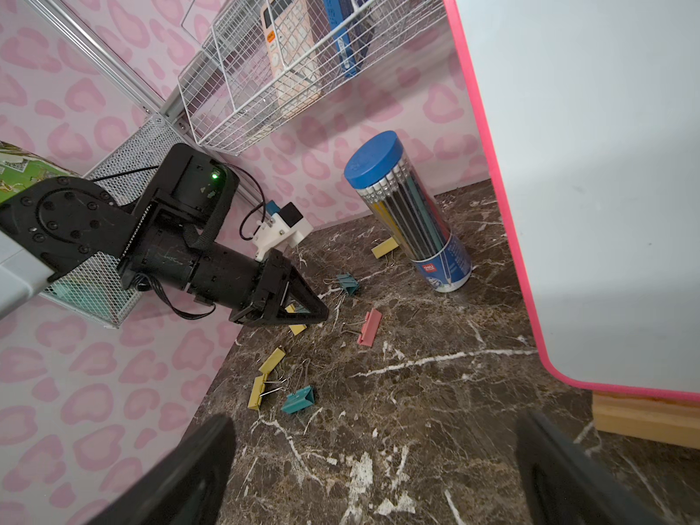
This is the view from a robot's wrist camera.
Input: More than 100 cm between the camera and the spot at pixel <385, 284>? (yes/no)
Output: no
